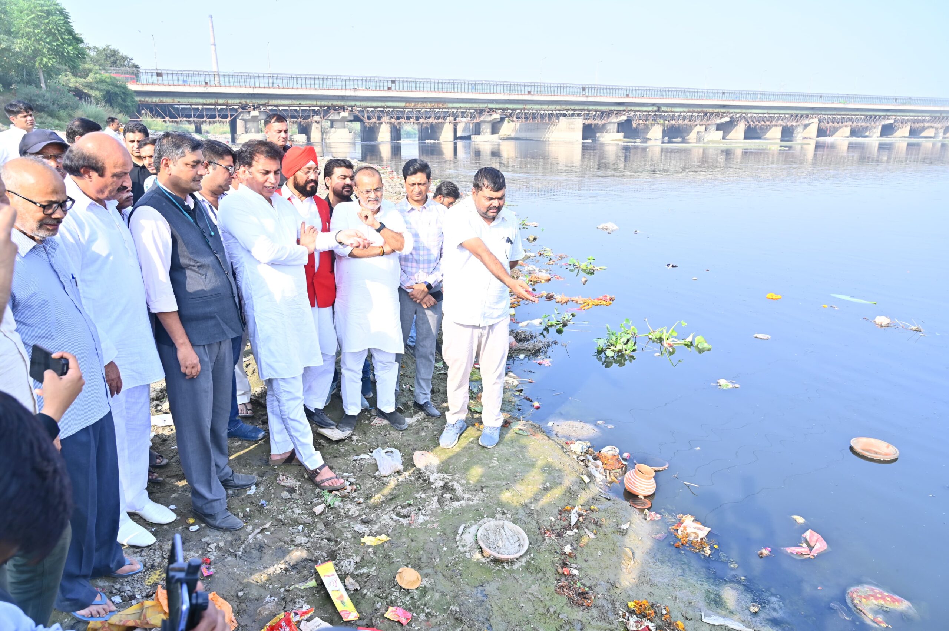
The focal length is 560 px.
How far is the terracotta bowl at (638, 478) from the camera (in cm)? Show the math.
Edge pixels: (640, 463), (640, 496)
Physical size: about 23.8 cm
Size in the image = 496 - 463 = 33 px
Depth = focal length * physical size / size in the image = 560 * 23.8 / 33 = 403.9 cm
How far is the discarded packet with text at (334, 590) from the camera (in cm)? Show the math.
Edge pixels: (323, 563), (351, 620)
Physical size: about 31.7 cm
Size in the image = sqrt((351 - 323)^2 + (620 - 563)^2) = 64 px
Depth = focal length * physical size / size in the image = 560 * 31.7 / 64 = 277.4 cm
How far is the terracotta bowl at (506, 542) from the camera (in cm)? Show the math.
Edge pixels: (477, 540), (528, 540)
Physical size: about 29.0 cm
Size in the image = 528 - 477 = 51 px
Depth = focal length * physical size / size in the image = 560 * 29.0 / 51 = 318.4 cm
